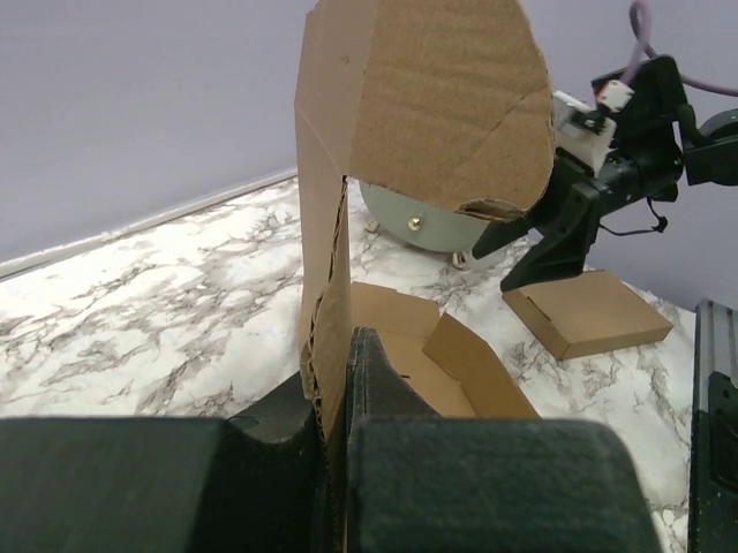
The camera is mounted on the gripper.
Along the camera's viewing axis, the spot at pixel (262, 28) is 67 centimeters out.
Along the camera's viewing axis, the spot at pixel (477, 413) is 46 centimeters out.
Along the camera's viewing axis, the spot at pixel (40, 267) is 53 centimeters out.
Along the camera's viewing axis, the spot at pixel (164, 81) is 59 centimeters out.
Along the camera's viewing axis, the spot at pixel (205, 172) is 71 centimeters out.
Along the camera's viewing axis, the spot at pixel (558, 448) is 3 centimeters out.
